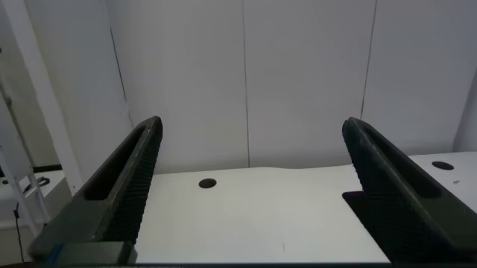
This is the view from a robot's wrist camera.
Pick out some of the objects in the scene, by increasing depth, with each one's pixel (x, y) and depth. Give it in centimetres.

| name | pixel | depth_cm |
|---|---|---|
| white metal frame | [18, 16] | 35.8 |
| black cable | [42, 181] | 133.9 |

